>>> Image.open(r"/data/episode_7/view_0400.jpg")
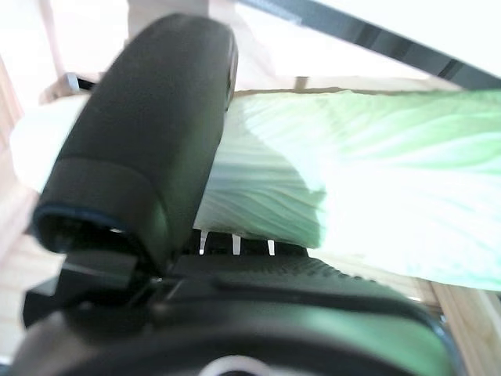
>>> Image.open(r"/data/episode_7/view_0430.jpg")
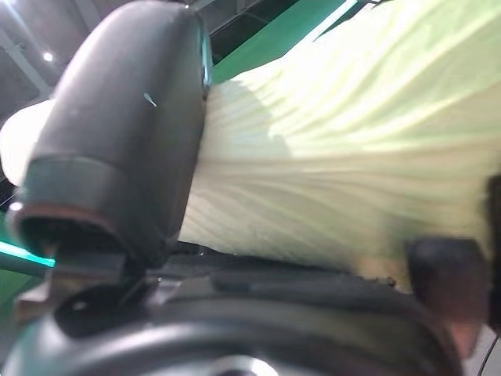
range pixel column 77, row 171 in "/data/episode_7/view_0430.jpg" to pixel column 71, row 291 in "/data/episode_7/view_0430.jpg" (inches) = 1
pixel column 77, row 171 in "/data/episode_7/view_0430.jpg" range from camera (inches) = 2
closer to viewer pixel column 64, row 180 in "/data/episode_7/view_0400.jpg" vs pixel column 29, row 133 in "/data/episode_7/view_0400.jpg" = pixel column 64, row 180 in "/data/episode_7/view_0400.jpg"
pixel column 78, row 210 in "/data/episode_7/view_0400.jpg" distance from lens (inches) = 2
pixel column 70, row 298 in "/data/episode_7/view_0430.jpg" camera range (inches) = 2
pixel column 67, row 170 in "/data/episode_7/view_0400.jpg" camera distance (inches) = 2
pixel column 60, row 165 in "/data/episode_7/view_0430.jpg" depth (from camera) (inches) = 2
